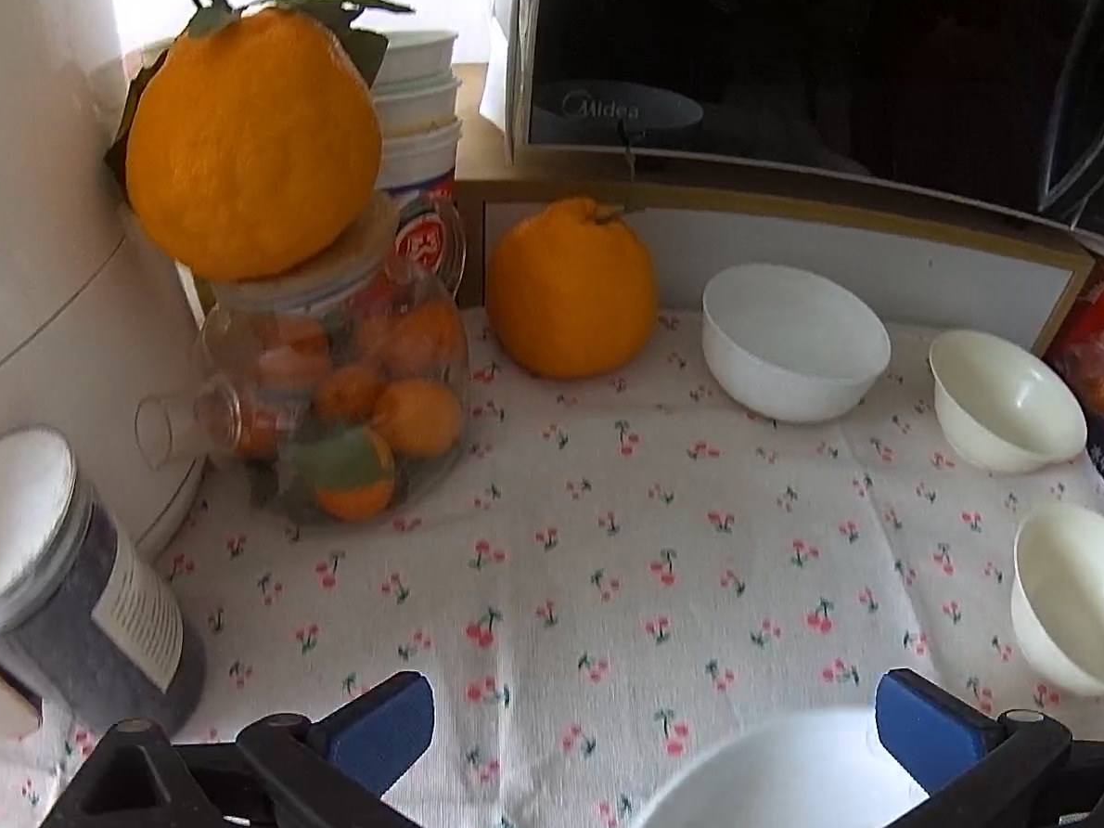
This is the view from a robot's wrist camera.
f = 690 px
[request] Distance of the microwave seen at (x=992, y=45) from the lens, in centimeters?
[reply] 29.1 cm or so.
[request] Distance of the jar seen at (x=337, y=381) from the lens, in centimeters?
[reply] 26.0 cm or so.
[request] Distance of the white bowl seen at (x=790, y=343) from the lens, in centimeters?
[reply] 40.9 cm or so.
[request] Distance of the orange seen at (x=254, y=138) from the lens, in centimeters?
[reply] 15.7 cm or so.
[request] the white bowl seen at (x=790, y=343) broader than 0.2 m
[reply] no
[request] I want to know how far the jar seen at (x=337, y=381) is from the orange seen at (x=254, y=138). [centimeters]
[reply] I get 11.7 cm.
